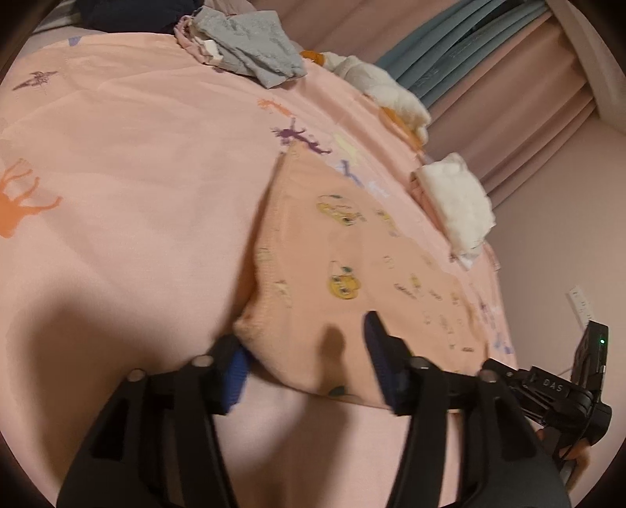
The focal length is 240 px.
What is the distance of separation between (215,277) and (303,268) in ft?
0.17

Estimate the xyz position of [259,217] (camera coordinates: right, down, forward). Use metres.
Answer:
(-0.035, -0.024, 0.150)

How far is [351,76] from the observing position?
70.2cm

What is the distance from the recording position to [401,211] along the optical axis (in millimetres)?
406

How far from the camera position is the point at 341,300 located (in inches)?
5.51

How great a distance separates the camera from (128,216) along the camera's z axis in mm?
86

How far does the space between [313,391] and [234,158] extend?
0.550 ft

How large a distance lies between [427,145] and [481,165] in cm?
42.0

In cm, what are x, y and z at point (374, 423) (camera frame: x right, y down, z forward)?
(3.5, 9.6, 10.9)

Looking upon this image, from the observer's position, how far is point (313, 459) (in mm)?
77

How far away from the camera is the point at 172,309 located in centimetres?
8.1

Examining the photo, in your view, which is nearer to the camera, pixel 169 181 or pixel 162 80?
pixel 169 181

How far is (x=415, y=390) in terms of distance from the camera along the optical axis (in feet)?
0.21

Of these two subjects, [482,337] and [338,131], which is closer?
[482,337]

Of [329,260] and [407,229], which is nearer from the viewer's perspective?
[329,260]

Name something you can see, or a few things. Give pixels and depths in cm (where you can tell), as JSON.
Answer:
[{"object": "peach garment", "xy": [352, 250], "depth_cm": 17.5}, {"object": "pink bedsheet", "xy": [117, 156]}]

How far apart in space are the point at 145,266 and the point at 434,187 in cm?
59.1

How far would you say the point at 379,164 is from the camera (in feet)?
1.69
